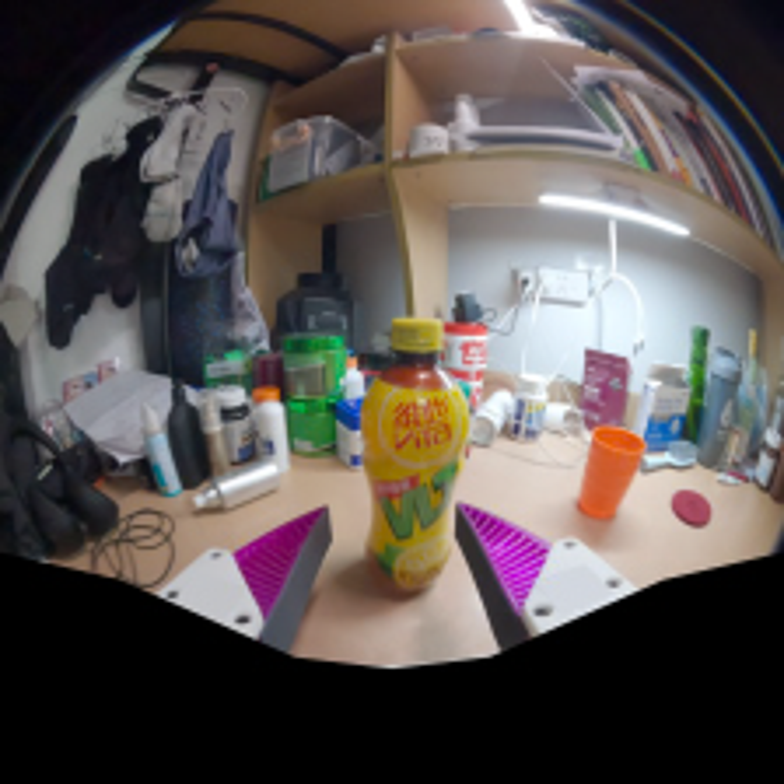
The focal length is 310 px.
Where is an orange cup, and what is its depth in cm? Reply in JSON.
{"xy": [614, 474], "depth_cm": 25.8}
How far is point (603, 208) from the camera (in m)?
0.334
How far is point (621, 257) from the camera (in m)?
0.523
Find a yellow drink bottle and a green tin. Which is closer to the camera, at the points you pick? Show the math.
Yellow drink bottle: pixel (418, 460), depth ≈ 16.7 cm
Green tin: pixel (309, 390), depth ≈ 41.4 cm
Depths: 16.7 < 41.4
Answer: yellow drink bottle
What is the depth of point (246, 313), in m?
0.594
